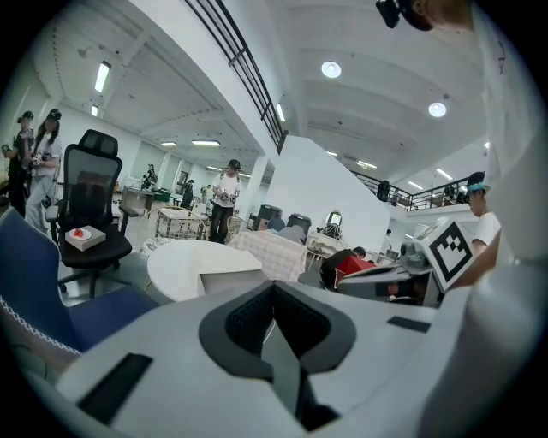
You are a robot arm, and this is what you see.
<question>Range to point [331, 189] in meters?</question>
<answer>3.69 m.</answer>
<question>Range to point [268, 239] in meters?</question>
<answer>1.31 m.</answer>
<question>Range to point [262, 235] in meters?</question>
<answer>1.42 m.</answer>
